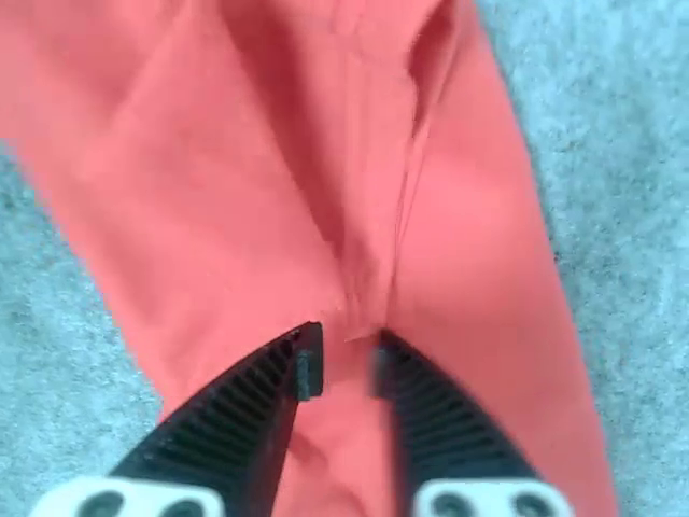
Operator: Compute the depth of the point at (581, 261) in camera coordinates.
(A) 6 inches (B) 27 inches (C) 58 inches (D) 13 inches
Robot: A
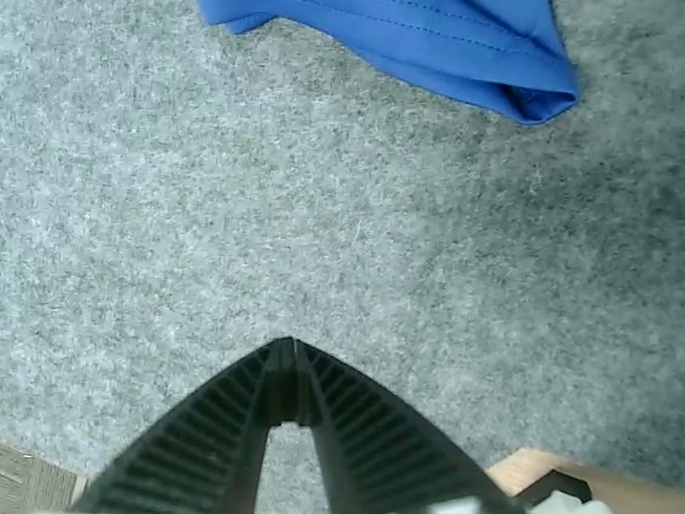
Operator: Compute the depth of the point at (545, 58) in camera coordinates.
(A) 7 inches (B) 14 inches (C) 4 inches (D) 27 inches
Robot: A
